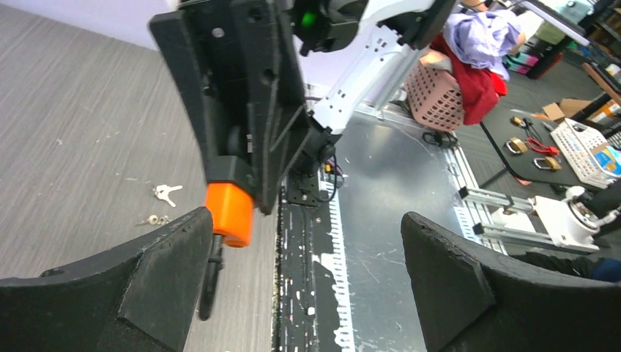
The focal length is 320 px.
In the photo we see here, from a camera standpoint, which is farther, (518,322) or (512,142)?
(512,142)

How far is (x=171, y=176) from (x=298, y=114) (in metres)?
0.443

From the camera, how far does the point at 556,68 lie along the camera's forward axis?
15.295 ft

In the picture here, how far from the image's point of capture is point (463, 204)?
84.1cm

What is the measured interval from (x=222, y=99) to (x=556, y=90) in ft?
16.798

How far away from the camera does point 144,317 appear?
87 millimetres

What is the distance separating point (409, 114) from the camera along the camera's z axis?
100.7 cm

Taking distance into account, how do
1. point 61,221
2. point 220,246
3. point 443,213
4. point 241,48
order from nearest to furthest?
point 220,246 → point 241,48 → point 61,221 → point 443,213

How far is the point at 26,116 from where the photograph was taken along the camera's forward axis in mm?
549

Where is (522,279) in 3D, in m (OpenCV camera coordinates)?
(0.045, 0.022, 0.067)

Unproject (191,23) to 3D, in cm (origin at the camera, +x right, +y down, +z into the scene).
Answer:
(-7.0, -9.1, 18.5)

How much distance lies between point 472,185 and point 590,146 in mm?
765

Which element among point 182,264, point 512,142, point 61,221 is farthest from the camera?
point 512,142

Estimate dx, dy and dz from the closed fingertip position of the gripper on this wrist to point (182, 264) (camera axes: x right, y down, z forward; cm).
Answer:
(-4.3, 1.3, -3.7)

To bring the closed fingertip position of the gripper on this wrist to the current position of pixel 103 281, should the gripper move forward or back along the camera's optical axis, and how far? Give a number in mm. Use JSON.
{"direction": "back", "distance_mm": 80}

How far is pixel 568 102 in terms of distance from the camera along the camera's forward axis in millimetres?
3361

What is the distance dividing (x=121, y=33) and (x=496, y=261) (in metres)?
0.912

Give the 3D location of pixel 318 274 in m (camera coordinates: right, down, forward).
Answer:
(0.016, 0.174, 0.572)

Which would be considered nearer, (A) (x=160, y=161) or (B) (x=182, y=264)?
(B) (x=182, y=264)

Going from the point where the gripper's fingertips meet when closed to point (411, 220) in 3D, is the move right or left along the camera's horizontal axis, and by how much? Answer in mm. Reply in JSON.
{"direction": "right", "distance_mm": 45}

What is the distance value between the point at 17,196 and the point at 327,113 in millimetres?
503

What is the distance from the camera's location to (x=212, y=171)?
17.6cm

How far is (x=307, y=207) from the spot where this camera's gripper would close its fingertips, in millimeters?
505

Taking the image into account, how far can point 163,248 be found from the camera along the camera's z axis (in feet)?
0.322

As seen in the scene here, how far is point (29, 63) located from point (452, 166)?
103.9 cm

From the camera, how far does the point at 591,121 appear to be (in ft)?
9.117

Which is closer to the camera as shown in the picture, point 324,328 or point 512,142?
point 324,328
